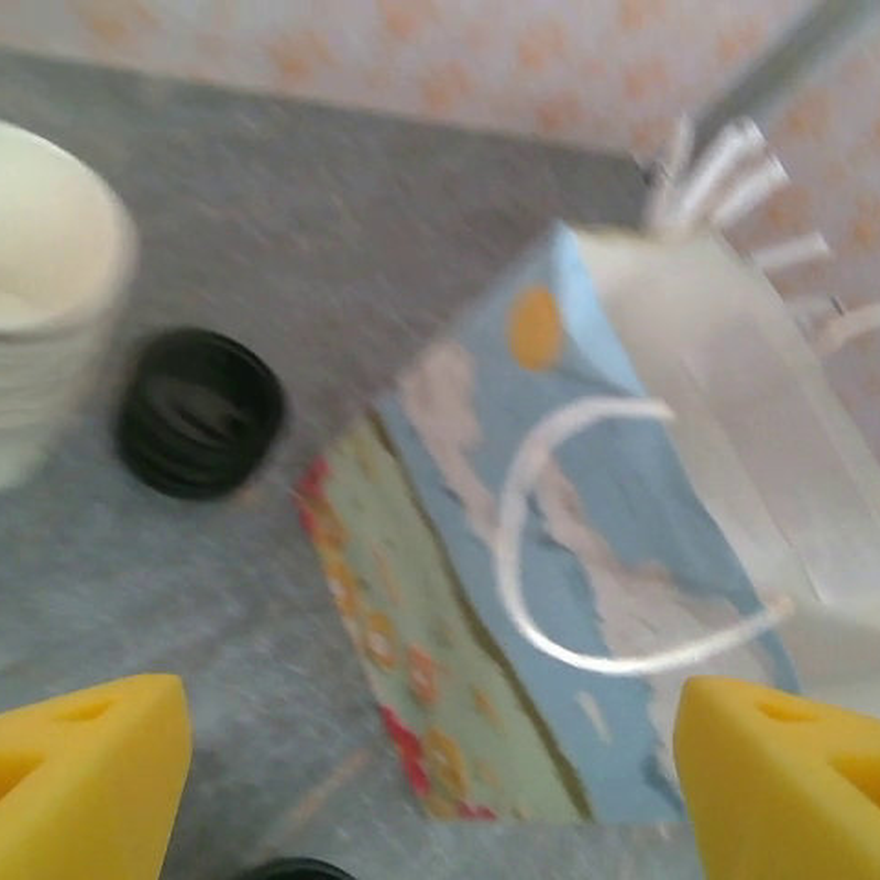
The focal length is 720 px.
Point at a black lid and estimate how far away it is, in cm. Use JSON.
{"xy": [200, 420], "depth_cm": 39.5}
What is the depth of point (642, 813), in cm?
27.7
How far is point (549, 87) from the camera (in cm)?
70.0
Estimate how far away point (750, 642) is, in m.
0.230
